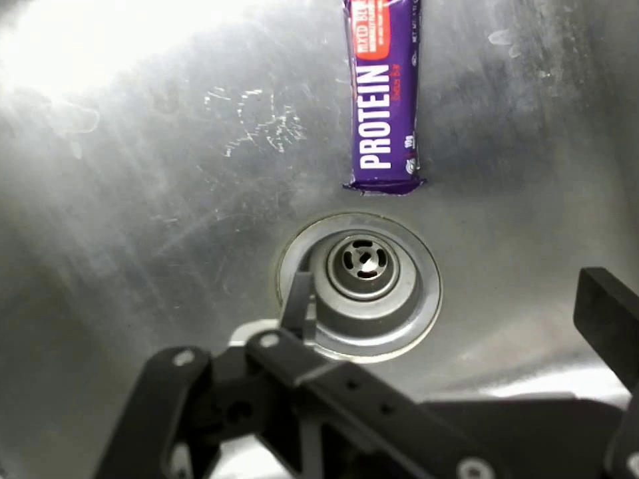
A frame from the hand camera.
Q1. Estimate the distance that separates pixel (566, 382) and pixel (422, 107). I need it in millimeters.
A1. The distance is about 212 millimeters.

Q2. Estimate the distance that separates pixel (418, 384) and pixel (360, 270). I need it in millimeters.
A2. The distance is about 96 millimeters.

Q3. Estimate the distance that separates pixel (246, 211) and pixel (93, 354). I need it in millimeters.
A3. The distance is about 147 millimeters.

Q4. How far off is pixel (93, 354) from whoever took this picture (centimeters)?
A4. It's roughly 34.8 centimeters from the lens.

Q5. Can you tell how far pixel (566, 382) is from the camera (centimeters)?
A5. Depth: 32.3 centimeters.

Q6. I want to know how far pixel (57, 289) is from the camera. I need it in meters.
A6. I'd estimate 0.339 meters.

